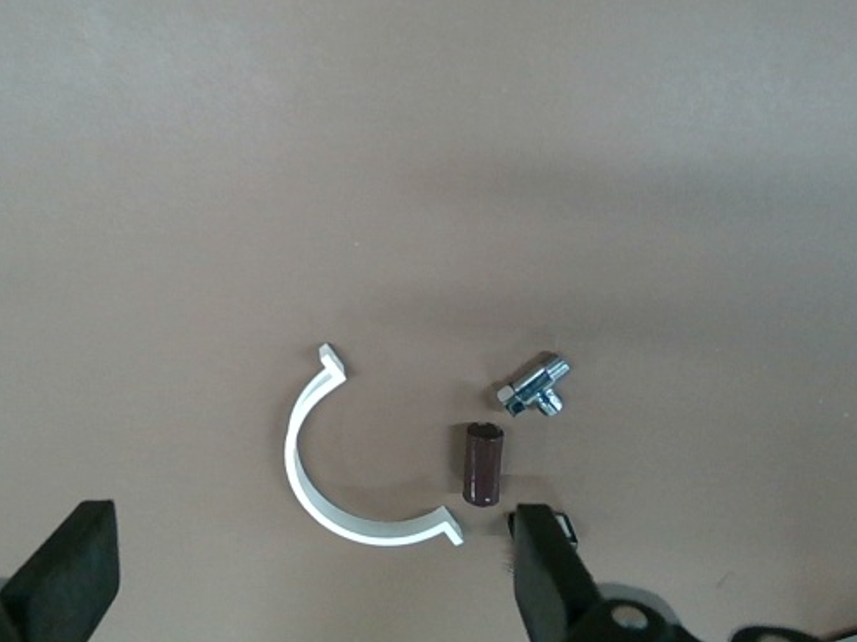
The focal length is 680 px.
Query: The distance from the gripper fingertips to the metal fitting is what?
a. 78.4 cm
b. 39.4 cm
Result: b
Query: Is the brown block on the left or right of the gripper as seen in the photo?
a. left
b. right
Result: b
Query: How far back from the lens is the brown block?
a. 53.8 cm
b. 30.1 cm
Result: a
